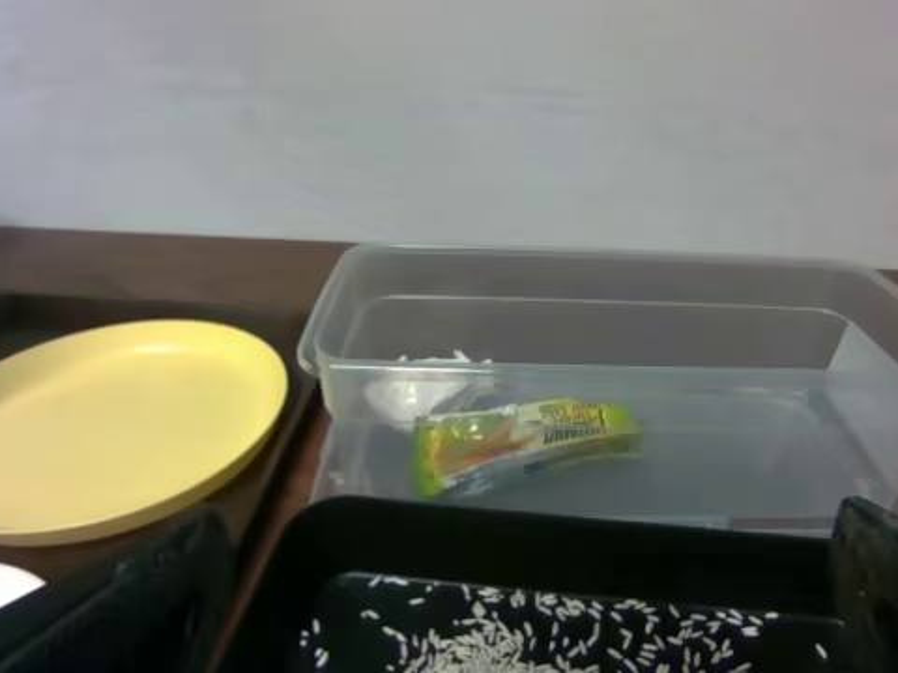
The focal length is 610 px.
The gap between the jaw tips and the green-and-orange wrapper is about 225 millimetres.
